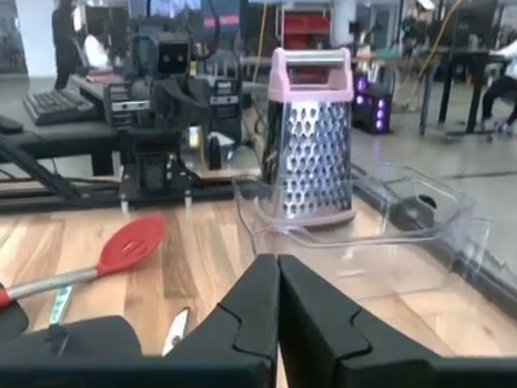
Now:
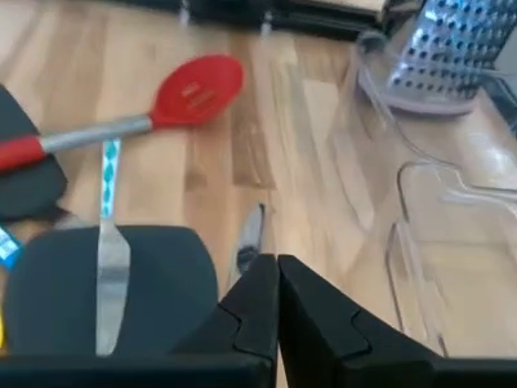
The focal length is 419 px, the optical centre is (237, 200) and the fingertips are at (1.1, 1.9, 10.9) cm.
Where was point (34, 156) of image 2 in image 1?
[1, 302]
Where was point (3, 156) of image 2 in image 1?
out of view
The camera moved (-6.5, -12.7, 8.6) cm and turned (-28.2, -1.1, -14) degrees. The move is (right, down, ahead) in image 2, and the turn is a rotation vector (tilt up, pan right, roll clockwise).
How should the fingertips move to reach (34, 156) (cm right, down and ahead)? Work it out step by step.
Same point in image 1: (1, 302)
Lens distortion: small
With the camera's turn undone = (1, 302) rotated by (28.2, 1.1, 14) degrees = (11, 32)
Parallax in y = 32 − 156 = -124 px
Pixels from centre = 32 − 200 = -168 px
Depth = (focal length × move down − pixels from centre × move ahead) / parallax = (419 × (-12.7) − (-168) × 8.6) / (-124) = (-5321.3 − (-1444.8)) / (-124) = -3876.5 / (-124) = 31.3 cm
Right of the camera = (x − centre x) × depth / focal length = (34 − 237) × 31.3 / 419 = -15.2 cm
Down from the camera = (y − centre y) × depth / focal length = (156 − 200) × 31.3 / 419 = -3.3 cm
Offset = (right, down, depth) − fingertips = (-15.2, -3.3, 31.3) − (1.1, 1.9, 10.9) = (-16.3, -5.2, 20.4) cm
Between the fingers? no
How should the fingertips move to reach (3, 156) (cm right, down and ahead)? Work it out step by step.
Same point in image 1: out of view, so can't triangulate
Depth ≈ 30.0 cm
Right of the camera ≈ -17.0 cm
Down from the camera ≈ -3.2 cm
Offset = (right, down, depth) − fingertips = (-17.0, -3.2, 30.0) − (1.1, 1.9, 10.9) = (-18.1, -5.1, 19.1) cm
Between the fingers? no
